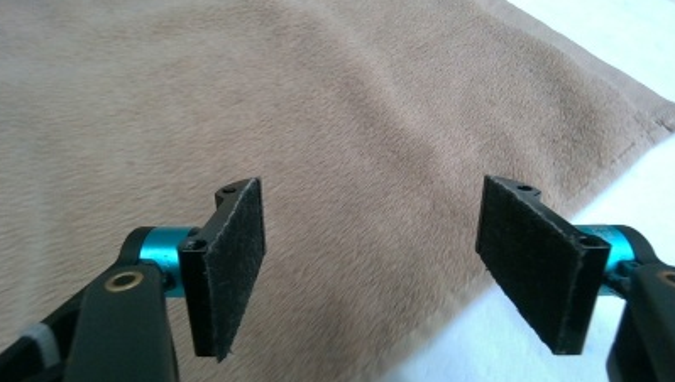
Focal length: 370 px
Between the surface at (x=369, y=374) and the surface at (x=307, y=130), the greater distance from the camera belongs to the surface at (x=307, y=130).
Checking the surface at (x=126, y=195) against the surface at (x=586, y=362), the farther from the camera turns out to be the surface at (x=126, y=195).
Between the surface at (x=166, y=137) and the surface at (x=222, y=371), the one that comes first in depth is the surface at (x=222, y=371).
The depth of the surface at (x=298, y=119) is 18.2cm.
